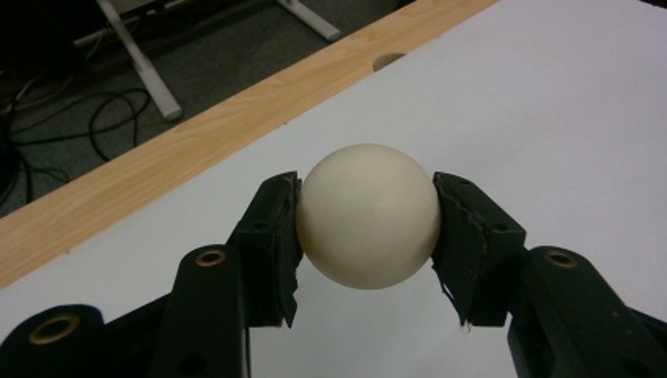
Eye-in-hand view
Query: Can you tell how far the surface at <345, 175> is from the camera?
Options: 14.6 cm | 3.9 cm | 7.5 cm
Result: 7.5 cm
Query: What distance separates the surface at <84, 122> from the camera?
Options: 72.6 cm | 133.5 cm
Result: 133.5 cm
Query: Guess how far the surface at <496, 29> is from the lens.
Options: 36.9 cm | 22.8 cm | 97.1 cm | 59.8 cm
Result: 36.9 cm
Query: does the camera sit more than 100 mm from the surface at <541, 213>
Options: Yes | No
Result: Yes
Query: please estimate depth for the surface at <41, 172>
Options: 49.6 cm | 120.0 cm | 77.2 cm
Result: 120.0 cm
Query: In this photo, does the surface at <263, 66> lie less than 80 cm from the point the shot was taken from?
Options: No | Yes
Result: No
